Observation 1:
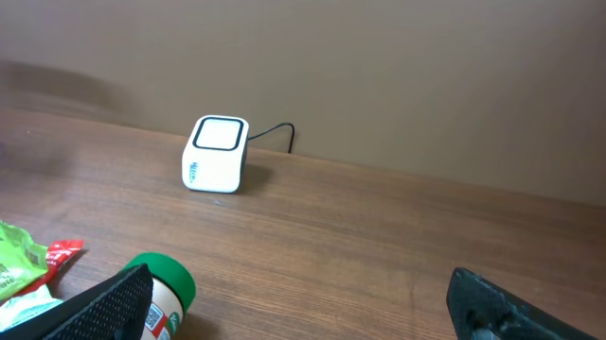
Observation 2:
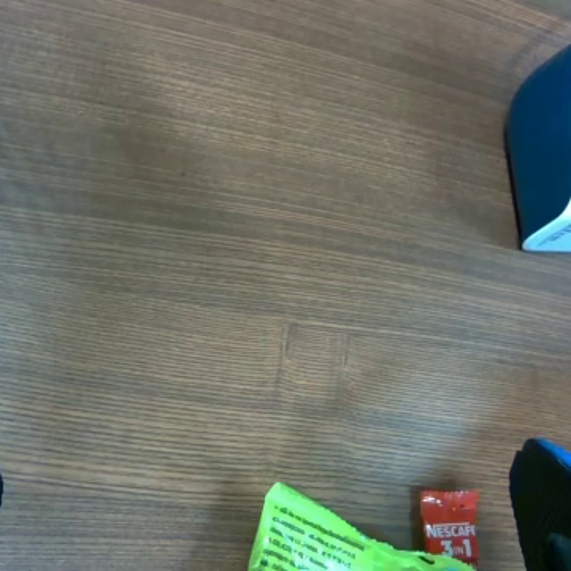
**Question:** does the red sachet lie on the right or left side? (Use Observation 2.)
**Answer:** right

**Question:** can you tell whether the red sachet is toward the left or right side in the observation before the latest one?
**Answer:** left

